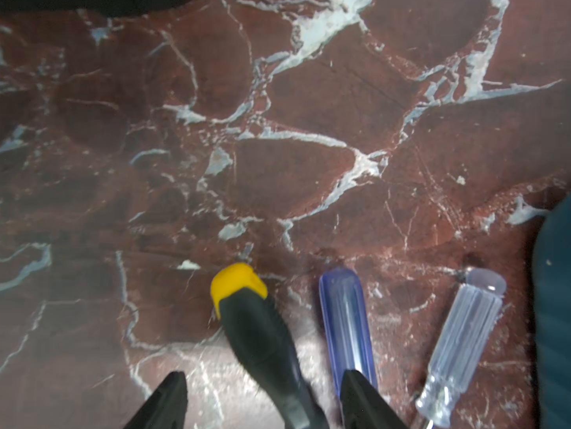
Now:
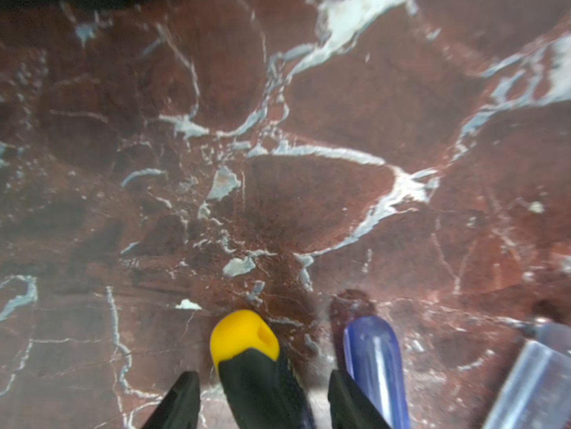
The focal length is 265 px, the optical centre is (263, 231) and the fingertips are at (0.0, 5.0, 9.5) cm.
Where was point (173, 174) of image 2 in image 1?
[175, 154]
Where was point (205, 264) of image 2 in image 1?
[203, 230]
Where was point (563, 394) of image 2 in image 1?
[483, 321]
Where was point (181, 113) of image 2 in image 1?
[182, 103]
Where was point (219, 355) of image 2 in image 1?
[220, 295]
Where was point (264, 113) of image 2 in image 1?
[251, 105]
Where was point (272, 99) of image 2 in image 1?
[257, 93]
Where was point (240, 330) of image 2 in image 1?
[236, 275]
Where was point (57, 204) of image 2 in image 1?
[71, 179]
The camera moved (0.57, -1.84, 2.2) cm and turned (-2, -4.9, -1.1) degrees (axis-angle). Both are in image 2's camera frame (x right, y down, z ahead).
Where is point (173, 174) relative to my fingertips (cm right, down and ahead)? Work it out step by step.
Match in image 1: (175, 154)
Lens distortion: small
With the camera's turn undone = (175, 154) rotated by (2, 4.9, 1.1) degrees = (200, 144)
Shift in y = 144 - 174 = -30 px
Pixels from centre = 144 - 231 = -87 px
Depth = (focal length × move down - pixels from centre × move ahead) / shift = (265 × (-1.84) - (-87) × 2.2) / (-30) = (-487.6 - (-191.4)) / (-30) = -296.2 / (-30) = 9.9 cm
Right of the camera = (x - centre x) × depth / focal length = (173 - 263) × 9.9 / 265 = -3.4 cm
Down from the camera = (y - centre y) × depth / focal length = (174 - 231) × 9.9 / 265 = -2.1 cm
From the fingertips = (right, down, depth) - fingertips = (-3.4, -2.1, 9.9) - (0.0, 5.0, 9.5) = (-3.4, -7.1, 0.4) cm
Would the fingertips close on that exact spot? no
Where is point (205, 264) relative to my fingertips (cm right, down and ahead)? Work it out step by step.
Match in image 1: (203, 230)
Lens distortion: small
With the camera's turn undone = (203, 230) rotated by (2, 4.9, 1.1) degrees = (227, 220)
Shift in y = 220 - 264 = -44 px
Pixels from centre = 220 - 231 = -11 px
Depth = (focal length × move down - pixels from centre × move ahead) / shift = (265 × (-1.84) - (-11) × 2.2) / (-44) = (-487.6 - (-24.2)) / (-44) = -463.4 / (-44) = 10.5 cm
Right of the camera = (x - centre x) × depth / focal length = (205 - 263) × 10.5 / 265 = -2.3 cm
Down from the camera = (y - centre y) × depth / focal length = (264 - 231) × 10.5 / 265 = 1.3 cm
From the fingertips = (right, down, depth) - fingertips = (-2.3, 1.3, 10.5) - (0.0, 5.0, 9.5) = (-2.3, -3.7, 1.0) cm
Would the fingertips close on that exact spot? no
